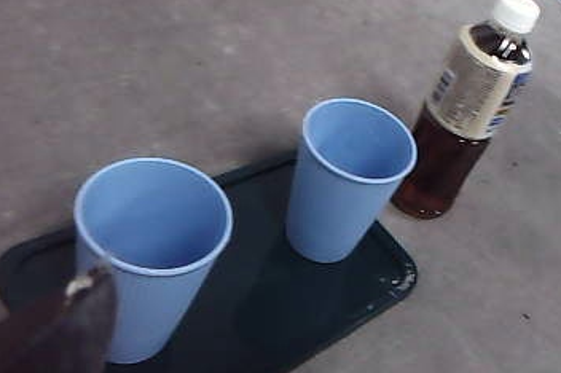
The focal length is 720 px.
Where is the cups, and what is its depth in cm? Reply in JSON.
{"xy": [152, 254], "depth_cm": 45.8}
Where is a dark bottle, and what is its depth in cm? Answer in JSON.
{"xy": [470, 110], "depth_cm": 55.3}
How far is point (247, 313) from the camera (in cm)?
50.0
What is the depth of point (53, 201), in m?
0.517
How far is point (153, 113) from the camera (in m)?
0.616
